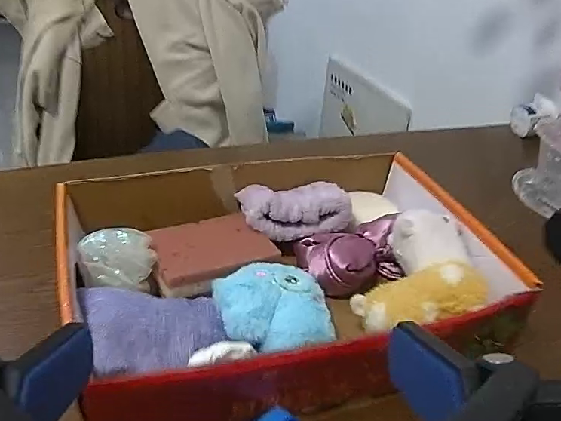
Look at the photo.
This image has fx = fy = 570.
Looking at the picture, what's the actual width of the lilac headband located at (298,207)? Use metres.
0.045 m
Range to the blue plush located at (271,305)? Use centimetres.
38.9 cm
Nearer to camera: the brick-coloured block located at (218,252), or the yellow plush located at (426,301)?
the yellow plush
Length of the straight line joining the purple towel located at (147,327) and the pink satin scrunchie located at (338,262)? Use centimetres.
16.3 cm
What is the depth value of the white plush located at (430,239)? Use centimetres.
41.9 cm
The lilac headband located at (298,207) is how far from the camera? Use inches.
18.7 in
